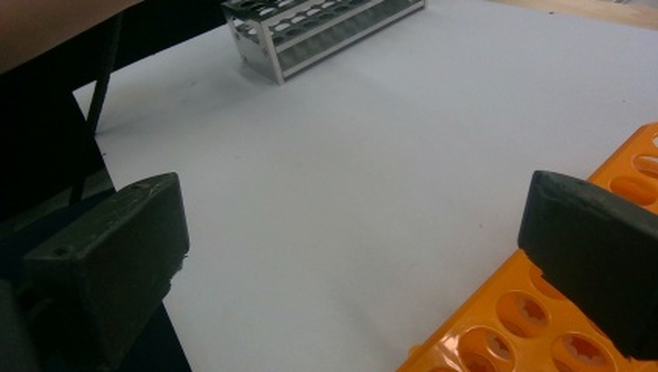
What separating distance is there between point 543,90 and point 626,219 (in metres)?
0.29

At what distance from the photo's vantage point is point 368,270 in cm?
21.1

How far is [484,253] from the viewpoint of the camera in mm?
204

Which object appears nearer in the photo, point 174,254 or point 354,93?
point 174,254

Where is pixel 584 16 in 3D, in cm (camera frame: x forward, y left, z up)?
(41.0, -31.4, 21.0)

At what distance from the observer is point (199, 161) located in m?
0.32

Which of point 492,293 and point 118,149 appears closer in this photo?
point 492,293

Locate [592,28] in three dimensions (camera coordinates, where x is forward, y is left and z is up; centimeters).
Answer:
(35.4, -28.0, 16.8)

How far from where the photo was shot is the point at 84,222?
0.204 feet

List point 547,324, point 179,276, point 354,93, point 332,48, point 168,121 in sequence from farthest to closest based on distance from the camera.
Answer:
point 332,48
point 168,121
point 354,93
point 179,276
point 547,324

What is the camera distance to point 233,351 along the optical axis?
0.19 m

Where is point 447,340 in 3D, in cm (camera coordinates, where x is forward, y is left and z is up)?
(13.1, -4.7, -6.0)

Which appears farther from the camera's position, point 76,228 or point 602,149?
point 602,149

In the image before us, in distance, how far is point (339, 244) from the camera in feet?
0.75

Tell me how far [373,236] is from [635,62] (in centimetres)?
29.6

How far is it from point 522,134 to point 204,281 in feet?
0.87

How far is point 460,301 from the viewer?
0.19 meters

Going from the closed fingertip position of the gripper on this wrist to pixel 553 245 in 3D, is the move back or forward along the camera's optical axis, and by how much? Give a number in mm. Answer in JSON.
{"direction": "back", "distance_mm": 36}

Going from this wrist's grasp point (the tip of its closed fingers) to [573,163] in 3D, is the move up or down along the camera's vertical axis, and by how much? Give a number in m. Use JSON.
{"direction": "up", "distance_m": 0.025}

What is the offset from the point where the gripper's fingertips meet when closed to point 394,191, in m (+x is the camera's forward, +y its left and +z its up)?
(0.138, -0.041, 0.005)

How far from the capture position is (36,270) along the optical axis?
0.05 metres

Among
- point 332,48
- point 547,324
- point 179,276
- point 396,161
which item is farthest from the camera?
point 332,48

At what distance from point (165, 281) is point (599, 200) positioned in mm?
94

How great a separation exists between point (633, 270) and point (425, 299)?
0.460 feet

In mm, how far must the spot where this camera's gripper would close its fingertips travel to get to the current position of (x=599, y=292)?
66

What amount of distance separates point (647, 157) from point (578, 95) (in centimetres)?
13.9

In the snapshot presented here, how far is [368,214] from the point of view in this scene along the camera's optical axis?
0.24 meters
